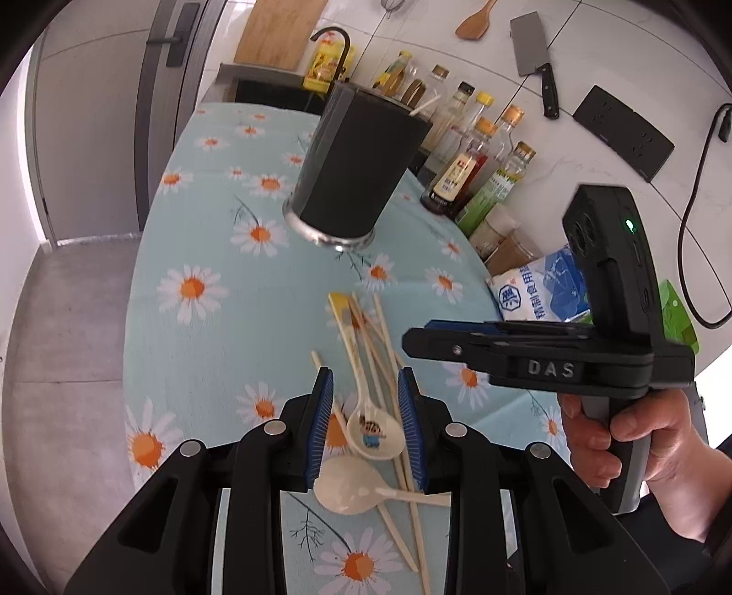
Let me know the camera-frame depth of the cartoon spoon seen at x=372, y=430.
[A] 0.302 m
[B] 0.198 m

[B] 0.198 m

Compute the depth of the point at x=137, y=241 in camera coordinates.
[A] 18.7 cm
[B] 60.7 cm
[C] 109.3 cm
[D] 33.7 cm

[C] 109.3 cm

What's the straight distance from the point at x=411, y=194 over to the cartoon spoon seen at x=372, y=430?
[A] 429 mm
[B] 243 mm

[A] 429 mm

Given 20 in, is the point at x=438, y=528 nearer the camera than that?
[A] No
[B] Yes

[B] Yes

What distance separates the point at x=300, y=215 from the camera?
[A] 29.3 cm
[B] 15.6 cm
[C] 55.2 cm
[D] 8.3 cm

[A] 29.3 cm

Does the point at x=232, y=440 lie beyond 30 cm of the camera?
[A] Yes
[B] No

[B] No

